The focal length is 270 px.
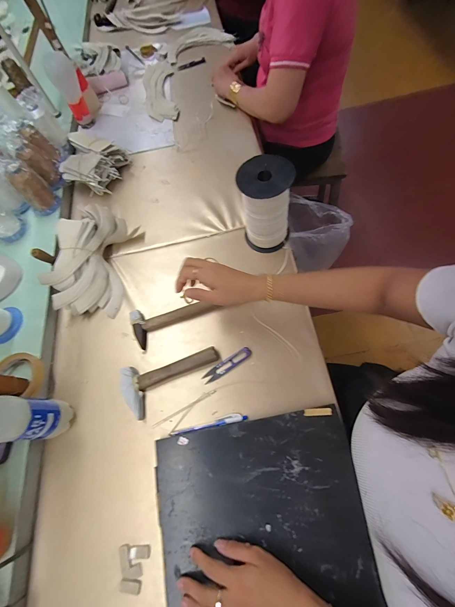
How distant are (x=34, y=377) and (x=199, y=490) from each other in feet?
1.22

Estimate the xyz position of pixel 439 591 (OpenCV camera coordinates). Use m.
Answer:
(0.157, 0.213, 0.199)

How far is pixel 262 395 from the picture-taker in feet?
1.56

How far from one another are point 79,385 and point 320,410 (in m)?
0.45

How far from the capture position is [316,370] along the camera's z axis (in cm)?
47.7

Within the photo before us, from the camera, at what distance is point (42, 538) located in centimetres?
43.6

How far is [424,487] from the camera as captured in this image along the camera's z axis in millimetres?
216

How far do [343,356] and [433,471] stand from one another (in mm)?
1023

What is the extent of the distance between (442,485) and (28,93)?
3.446 feet

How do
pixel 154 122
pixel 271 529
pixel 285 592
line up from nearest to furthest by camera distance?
pixel 285 592, pixel 271 529, pixel 154 122

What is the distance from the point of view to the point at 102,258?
607mm

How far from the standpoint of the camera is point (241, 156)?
679 millimetres

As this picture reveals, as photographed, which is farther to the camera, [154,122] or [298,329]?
[154,122]

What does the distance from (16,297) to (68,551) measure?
0.49m

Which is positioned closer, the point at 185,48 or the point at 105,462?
the point at 105,462

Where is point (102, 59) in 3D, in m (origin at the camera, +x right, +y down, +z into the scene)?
(-0.413, -0.803, 0.884)

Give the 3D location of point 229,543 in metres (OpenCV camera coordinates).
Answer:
(0.003, 0.335, 0.375)

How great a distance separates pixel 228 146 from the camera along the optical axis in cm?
70.5

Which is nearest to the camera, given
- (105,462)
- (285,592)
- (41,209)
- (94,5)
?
(285,592)

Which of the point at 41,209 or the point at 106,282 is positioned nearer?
the point at 106,282

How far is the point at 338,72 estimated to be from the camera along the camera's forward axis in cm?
67.9

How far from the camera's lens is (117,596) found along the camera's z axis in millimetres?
391

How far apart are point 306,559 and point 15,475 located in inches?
18.89
